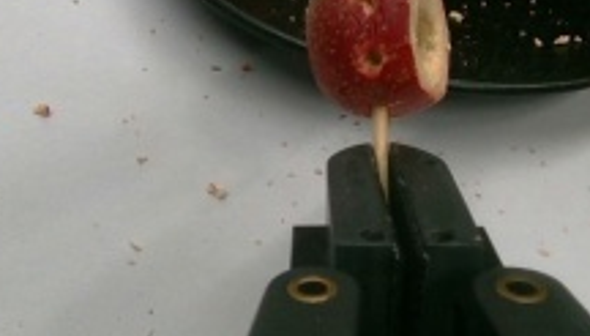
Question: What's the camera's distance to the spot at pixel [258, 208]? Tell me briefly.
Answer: Its depth is about 0.151 metres.

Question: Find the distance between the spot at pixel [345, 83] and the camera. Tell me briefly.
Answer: About 0.091 metres.

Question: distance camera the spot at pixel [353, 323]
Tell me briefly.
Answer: Maybe 0.065 metres.

